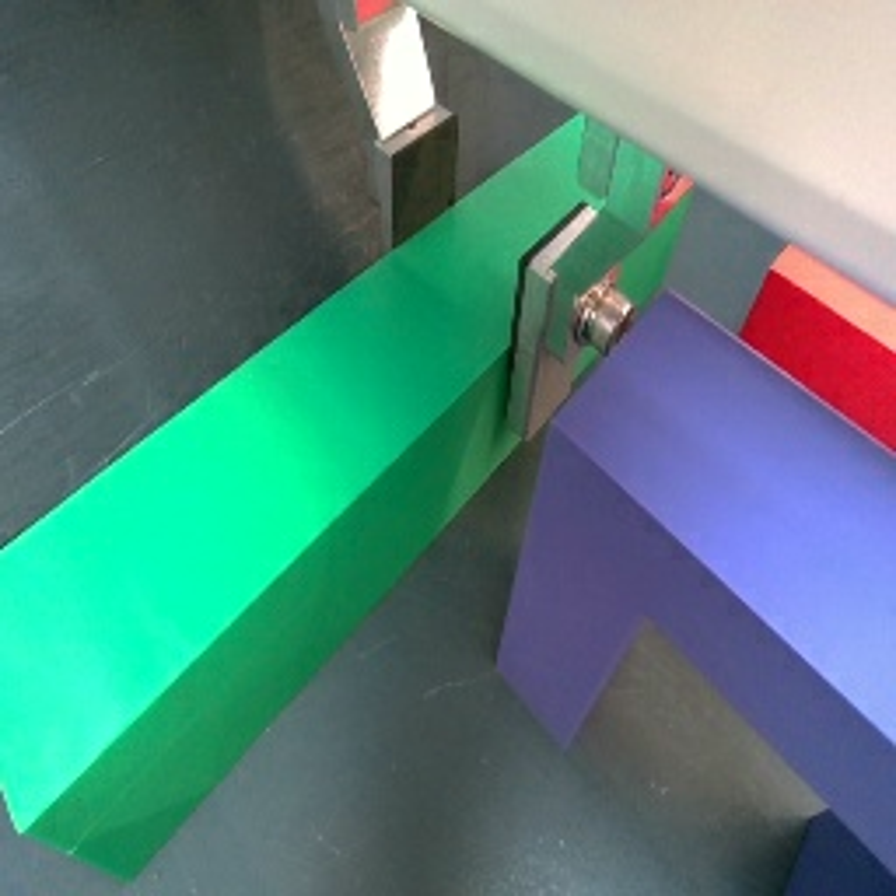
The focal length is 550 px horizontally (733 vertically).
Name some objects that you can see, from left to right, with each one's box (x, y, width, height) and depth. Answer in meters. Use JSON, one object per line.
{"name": "purple arch block", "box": [500, 294, 396, 578], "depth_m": 0.068}
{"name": "red block", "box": [742, 248, 154, 200], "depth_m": 0.150}

